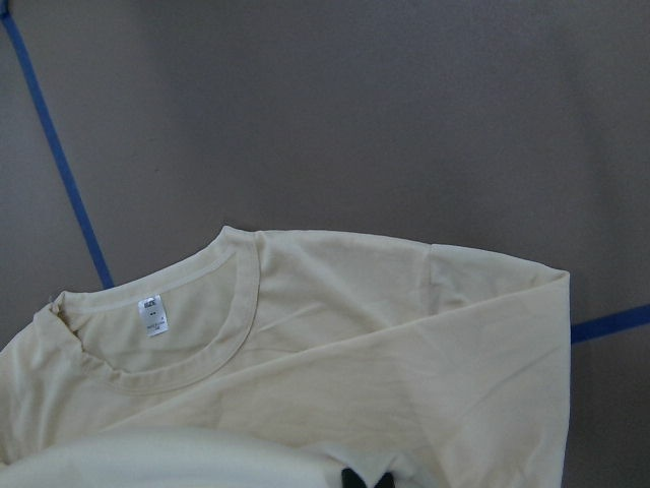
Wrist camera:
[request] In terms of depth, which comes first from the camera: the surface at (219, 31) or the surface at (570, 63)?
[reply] The surface at (570, 63) is closer.
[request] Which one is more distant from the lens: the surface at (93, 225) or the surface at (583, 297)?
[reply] The surface at (93, 225) is more distant.
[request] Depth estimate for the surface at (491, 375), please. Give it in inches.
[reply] I'd say 10.7 inches.
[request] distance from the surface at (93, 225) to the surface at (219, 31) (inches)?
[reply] Best guess: 6.5 inches.
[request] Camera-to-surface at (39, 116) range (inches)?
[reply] I'd estimate 13.7 inches.
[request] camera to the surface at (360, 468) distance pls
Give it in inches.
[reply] It's 9.2 inches away.
